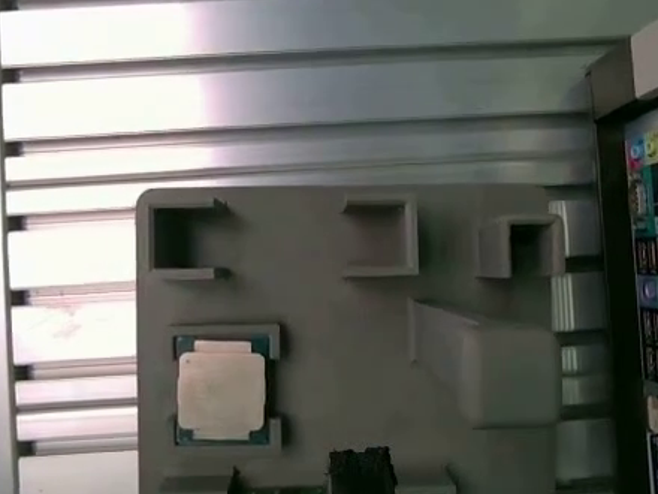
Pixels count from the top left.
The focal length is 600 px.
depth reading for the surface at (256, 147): 318 millimeters.
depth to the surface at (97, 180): 315 millimeters.
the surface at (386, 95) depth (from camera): 321 millimeters.
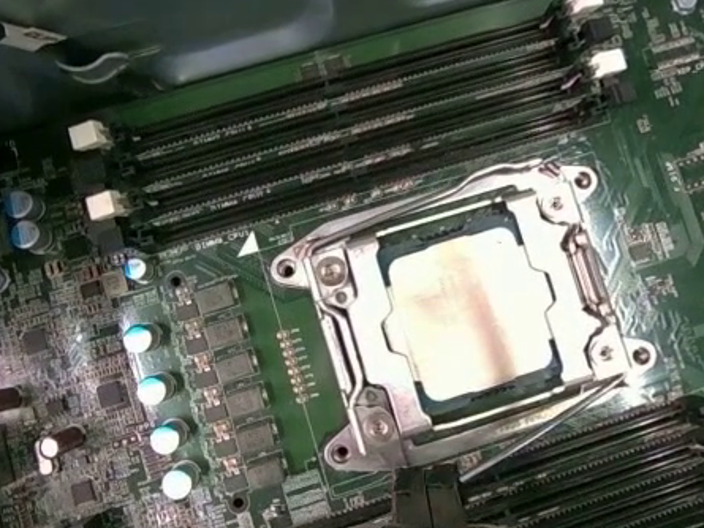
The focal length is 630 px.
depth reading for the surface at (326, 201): 188 millimeters.
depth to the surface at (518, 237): 183 millimeters.
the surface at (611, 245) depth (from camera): 188 millimeters.
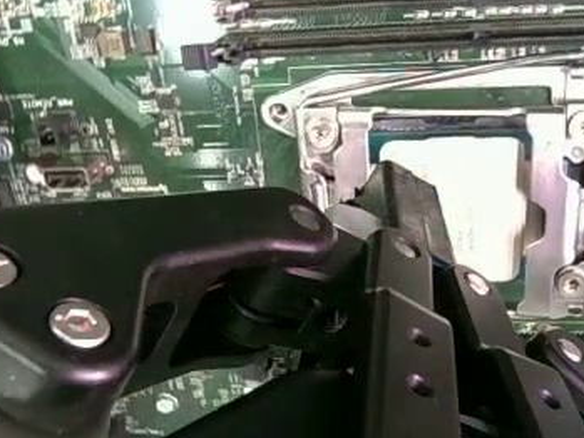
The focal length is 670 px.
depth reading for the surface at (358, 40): 173 millimeters.
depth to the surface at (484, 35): 166 millimeters.
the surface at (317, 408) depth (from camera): 81 millimeters.
